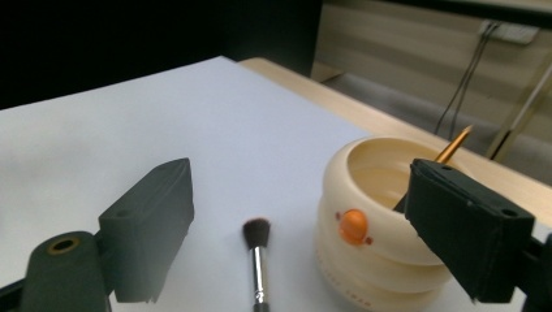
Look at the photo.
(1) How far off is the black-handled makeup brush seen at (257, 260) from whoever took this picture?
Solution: 22.7 cm
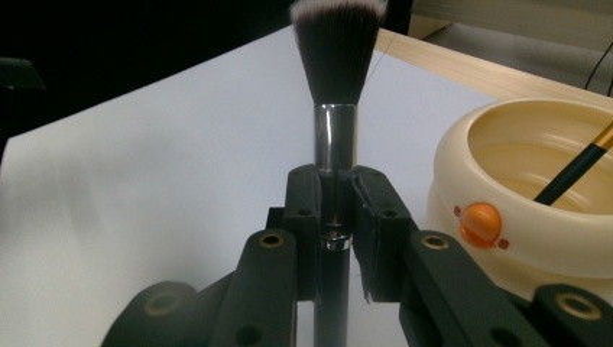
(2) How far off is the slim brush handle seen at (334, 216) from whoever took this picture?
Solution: 8.8 cm
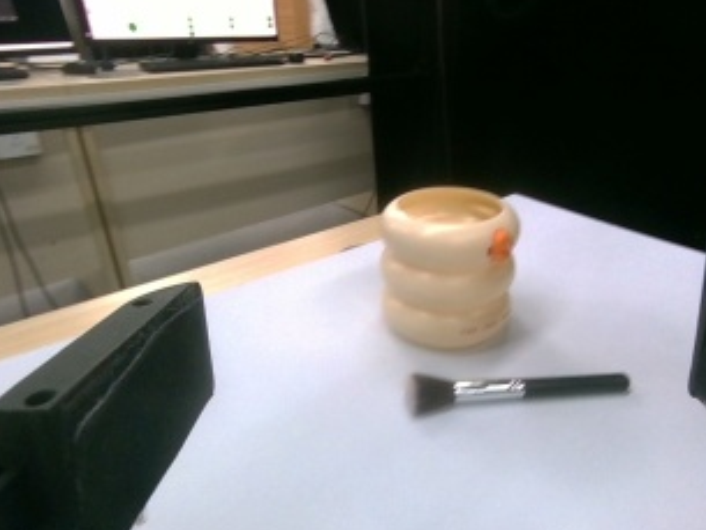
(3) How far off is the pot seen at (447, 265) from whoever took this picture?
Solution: 33.3 cm
